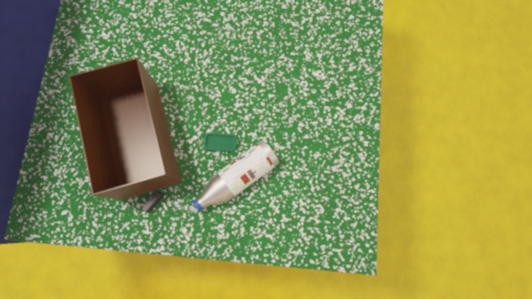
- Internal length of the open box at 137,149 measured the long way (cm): 26.7
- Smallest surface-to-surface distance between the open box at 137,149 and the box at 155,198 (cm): 0.8
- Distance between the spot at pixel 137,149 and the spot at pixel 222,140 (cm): 21.4
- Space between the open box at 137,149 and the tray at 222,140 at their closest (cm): 7.5
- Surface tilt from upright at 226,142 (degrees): 90
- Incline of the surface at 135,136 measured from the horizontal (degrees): 0
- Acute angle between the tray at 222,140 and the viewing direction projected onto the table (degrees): 86
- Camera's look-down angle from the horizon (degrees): 78
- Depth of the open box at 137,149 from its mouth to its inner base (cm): 14.5
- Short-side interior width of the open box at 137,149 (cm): 14.8
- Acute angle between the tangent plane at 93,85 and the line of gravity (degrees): 0
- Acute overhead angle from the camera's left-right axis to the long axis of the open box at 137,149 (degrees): 73
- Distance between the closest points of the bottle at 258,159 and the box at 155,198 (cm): 7.5
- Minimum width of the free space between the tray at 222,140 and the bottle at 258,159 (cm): 2.9
